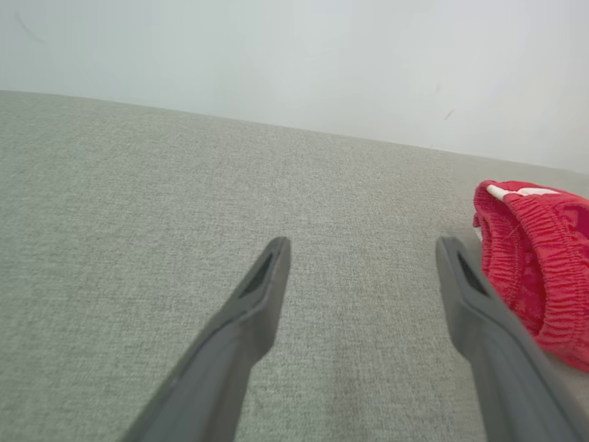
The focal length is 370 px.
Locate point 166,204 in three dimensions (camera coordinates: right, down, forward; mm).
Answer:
(-73, -9, 226)

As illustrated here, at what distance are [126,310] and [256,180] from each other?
12.2cm

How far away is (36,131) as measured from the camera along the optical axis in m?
0.288

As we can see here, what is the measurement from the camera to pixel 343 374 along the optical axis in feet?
0.495

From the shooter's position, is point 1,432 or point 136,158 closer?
point 1,432

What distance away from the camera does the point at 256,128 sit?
1.155 ft

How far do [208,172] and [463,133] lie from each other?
1.438 ft

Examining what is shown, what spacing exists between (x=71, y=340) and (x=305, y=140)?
244mm

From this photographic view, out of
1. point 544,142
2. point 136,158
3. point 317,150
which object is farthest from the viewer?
point 544,142

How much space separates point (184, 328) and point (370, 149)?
0.240 m

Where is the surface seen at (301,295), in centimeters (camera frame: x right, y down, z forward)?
(0.4, 3.6, 18.1)

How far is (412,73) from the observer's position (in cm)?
49.2

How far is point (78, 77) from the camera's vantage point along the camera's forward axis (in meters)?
0.499

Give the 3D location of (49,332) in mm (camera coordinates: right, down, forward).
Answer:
(-94, 43, 157)

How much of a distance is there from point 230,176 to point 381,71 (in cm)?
33.2

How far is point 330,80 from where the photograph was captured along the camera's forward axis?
500 mm

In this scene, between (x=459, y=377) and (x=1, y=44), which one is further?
(x=1, y=44)

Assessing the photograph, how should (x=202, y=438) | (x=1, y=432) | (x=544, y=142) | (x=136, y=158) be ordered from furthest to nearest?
(x=544, y=142) → (x=136, y=158) → (x=1, y=432) → (x=202, y=438)

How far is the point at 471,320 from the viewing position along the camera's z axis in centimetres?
7.3

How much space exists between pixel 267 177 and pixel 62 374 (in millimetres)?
161

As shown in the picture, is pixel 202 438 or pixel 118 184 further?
pixel 118 184

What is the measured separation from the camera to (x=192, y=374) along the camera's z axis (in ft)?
0.227

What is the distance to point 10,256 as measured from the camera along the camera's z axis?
0.185 meters
